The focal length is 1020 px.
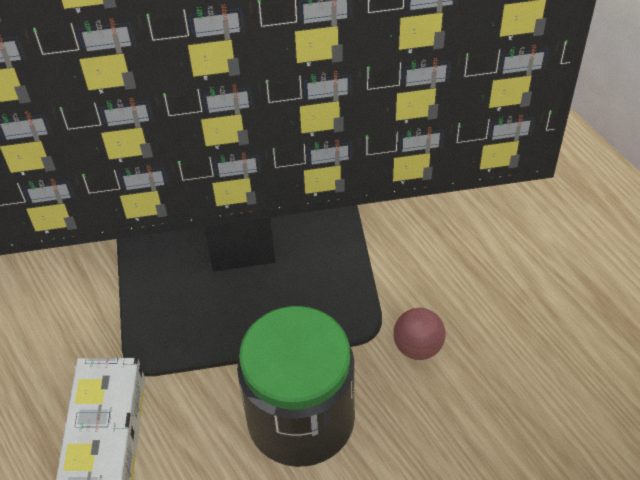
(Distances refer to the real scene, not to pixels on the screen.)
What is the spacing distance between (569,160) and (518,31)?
11.44 inches

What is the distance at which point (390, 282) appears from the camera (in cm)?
89.3

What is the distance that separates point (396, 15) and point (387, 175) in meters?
0.164

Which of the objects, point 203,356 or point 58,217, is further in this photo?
point 203,356

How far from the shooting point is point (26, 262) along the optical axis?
91.7 cm

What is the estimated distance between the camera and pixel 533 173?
2.743ft

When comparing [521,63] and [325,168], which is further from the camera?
[325,168]

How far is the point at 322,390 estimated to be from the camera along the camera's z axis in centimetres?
71.0

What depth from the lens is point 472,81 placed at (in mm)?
737

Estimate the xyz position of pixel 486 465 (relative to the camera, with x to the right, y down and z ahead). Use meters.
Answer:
(0.129, 0.174, 0.789)

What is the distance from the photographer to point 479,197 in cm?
94.6

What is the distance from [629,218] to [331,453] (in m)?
0.357

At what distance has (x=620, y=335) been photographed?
854mm

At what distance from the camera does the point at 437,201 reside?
3.098 feet

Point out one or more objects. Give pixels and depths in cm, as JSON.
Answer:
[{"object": "jar", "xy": [297, 385], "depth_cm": 71.3}, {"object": "ball", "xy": [419, 333], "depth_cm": 81.5}]

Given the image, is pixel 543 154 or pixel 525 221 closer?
pixel 543 154

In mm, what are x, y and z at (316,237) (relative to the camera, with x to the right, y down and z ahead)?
(-3, -2, 911)

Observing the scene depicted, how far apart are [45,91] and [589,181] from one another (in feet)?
1.687
